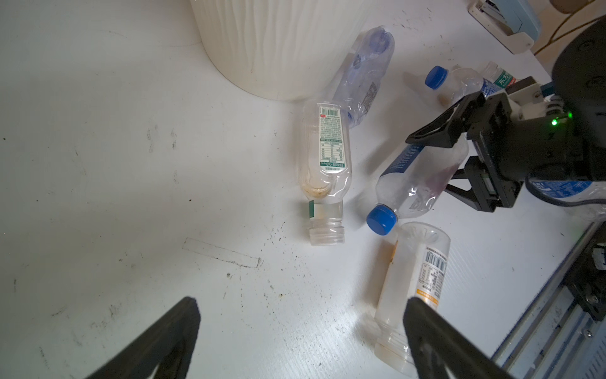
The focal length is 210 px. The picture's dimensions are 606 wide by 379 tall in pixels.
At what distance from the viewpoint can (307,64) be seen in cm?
24.8

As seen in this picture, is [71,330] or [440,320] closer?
[440,320]

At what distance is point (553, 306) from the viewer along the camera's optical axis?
1.056 ft

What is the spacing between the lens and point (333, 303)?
252mm

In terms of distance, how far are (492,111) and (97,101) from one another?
436 millimetres

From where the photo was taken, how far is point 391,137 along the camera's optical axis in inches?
13.19

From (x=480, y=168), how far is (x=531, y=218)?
239 millimetres

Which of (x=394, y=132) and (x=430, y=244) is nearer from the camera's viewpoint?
(x=430, y=244)

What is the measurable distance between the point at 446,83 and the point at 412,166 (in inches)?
7.57

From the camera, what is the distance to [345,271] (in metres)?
0.265

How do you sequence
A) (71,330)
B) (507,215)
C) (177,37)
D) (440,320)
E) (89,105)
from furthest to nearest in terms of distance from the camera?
1. (507,215)
2. (177,37)
3. (89,105)
4. (71,330)
5. (440,320)

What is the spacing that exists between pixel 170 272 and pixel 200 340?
0.233ft

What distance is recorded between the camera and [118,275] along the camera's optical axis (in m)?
0.212

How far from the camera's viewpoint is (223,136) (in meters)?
0.273

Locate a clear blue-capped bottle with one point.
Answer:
(416,177)

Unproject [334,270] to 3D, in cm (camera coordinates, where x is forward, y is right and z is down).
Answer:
(26.2, 4.0, 9.5)

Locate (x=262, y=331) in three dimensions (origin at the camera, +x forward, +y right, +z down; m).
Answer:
(0.228, -0.042, 0.144)

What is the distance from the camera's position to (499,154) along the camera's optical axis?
222 millimetres
